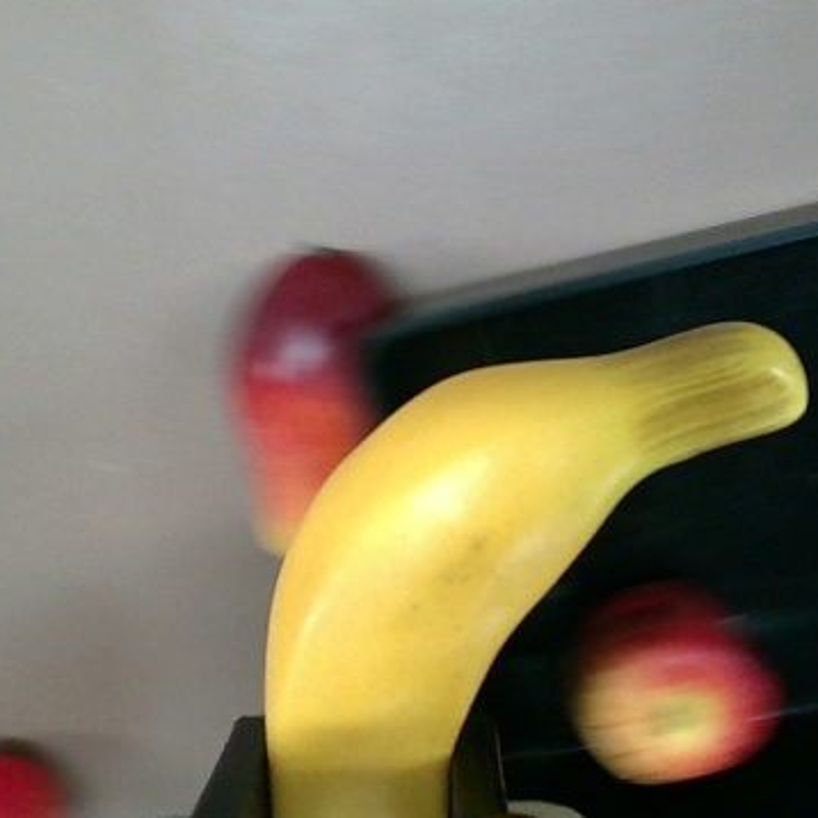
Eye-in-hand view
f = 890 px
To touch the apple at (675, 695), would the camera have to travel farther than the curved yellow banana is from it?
yes

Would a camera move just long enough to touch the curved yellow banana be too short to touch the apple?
yes

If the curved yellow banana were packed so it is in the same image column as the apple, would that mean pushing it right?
yes

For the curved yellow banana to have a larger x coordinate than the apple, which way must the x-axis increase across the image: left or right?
left

